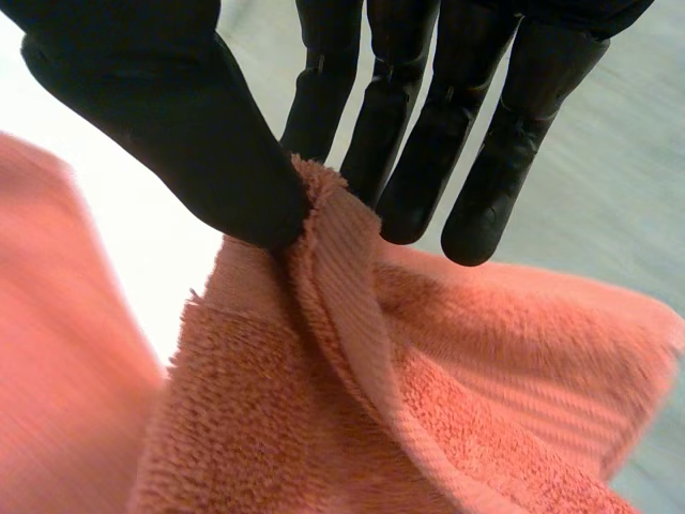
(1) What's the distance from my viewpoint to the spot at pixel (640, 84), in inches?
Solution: 19.1 in.
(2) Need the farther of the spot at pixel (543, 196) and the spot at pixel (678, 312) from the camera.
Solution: The spot at pixel (543, 196).
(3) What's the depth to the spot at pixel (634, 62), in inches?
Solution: 19.3 in.
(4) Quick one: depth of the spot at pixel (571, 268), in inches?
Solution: 20.2 in.
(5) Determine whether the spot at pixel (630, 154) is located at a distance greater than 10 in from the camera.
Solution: Yes.
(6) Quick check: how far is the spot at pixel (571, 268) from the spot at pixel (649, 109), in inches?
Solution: 7.9 in.
